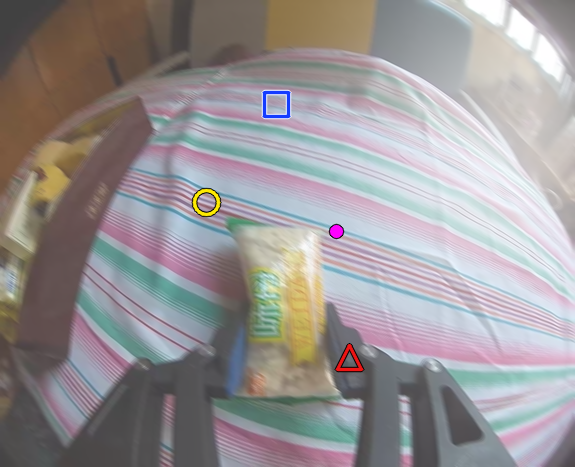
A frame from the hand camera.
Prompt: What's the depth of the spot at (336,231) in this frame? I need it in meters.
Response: Somewhere near 0.148m.

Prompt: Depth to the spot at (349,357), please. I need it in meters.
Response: The depth is 0.069m.

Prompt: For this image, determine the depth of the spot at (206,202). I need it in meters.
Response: 0.155m or so.

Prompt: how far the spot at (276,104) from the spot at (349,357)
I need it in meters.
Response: They're about 0.272m apart.

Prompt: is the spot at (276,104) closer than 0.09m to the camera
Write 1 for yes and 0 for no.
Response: 0

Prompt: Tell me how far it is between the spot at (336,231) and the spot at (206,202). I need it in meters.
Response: Around 0.097m, point to point.

